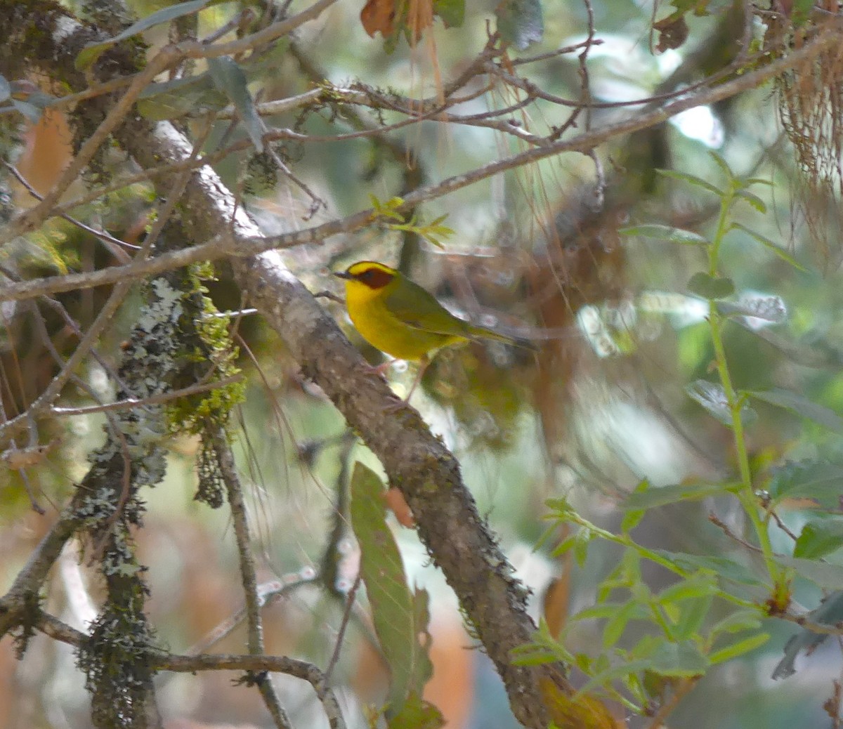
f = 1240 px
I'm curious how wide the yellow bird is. About 4.7 centimeters.
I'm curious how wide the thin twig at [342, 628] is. About 0.3 centimeters.
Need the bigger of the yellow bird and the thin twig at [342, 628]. The yellow bird wins.
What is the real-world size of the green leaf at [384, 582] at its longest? About 12.2 centimeters.
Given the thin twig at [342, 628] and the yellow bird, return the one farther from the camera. the yellow bird
